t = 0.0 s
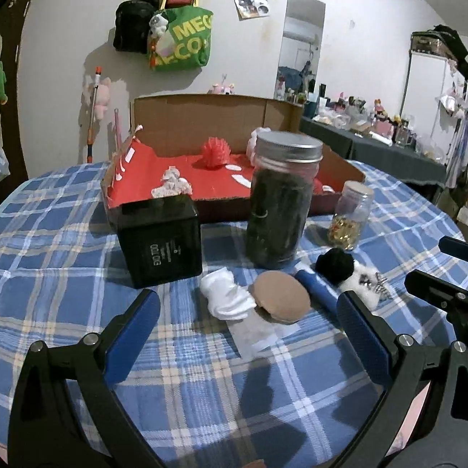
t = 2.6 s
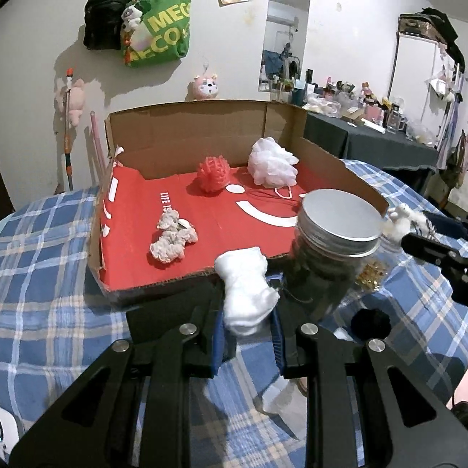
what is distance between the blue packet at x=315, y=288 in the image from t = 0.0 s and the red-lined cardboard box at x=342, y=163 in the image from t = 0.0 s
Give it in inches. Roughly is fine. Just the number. 10
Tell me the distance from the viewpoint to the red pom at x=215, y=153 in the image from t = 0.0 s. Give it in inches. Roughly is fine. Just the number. 15
